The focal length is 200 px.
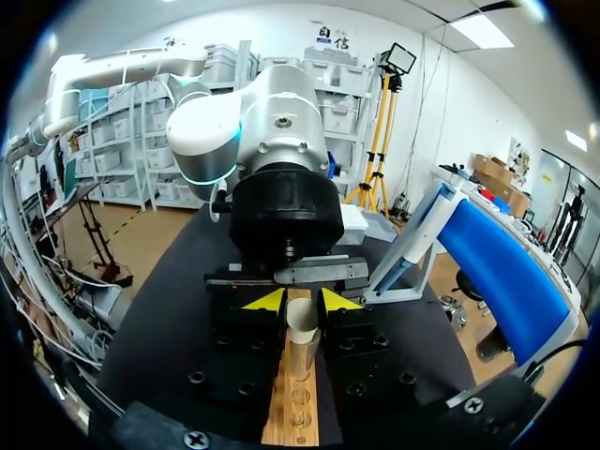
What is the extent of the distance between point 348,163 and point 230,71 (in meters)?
1.681

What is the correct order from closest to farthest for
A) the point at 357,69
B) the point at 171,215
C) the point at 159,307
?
the point at 159,307, the point at 357,69, the point at 171,215

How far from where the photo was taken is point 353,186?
220.3 cm

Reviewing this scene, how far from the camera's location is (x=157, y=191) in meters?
2.030

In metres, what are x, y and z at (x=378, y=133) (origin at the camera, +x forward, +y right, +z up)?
(1.464, 0.620, 0.718)

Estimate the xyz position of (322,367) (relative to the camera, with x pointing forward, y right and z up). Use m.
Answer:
(0.247, 0.028, -0.235)

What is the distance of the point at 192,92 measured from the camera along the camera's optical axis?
336 millimetres

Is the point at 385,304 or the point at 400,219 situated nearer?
the point at 385,304

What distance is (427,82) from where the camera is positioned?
5.577 ft

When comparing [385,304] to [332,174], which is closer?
[385,304]

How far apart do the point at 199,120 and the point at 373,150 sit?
1.627 metres

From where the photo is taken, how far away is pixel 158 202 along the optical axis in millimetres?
1934

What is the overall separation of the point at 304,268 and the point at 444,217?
19.6 centimetres

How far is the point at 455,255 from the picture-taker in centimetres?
19.2

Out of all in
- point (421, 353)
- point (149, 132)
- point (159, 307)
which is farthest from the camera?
point (149, 132)

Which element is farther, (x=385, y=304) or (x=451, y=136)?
(x=451, y=136)

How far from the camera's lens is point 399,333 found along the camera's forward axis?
304mm

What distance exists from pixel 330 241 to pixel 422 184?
288.2 centimetres

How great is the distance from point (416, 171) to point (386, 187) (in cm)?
51.2

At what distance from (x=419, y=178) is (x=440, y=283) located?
154.0cm

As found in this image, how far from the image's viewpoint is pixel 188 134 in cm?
18.7

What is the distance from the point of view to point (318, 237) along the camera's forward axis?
11.0cm

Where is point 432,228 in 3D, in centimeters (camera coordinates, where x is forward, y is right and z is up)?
(21.9, 16.8, -1.2)
